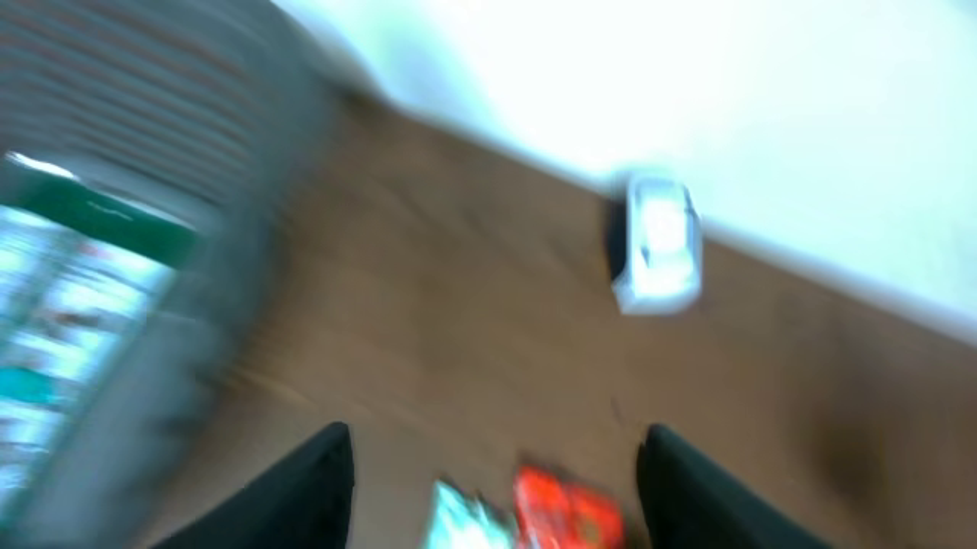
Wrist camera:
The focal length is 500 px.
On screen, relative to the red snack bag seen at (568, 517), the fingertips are higher.
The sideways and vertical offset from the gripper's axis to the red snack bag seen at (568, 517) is 3 inches to the right and 13 inches down.
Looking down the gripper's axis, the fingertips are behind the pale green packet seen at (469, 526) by 9 inches.
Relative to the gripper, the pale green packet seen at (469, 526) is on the left.
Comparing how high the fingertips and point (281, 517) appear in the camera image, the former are higher.
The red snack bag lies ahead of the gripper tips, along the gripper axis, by 10 inches.
